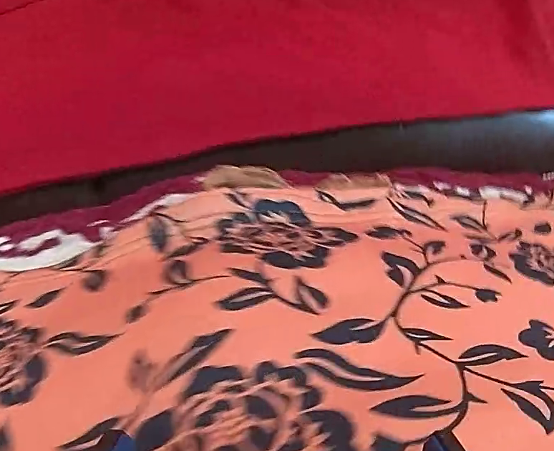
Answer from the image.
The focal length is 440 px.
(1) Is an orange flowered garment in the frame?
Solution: yes
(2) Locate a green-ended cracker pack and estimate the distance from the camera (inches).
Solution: green-ended cracker pack not found
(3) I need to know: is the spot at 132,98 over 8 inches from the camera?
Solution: yes
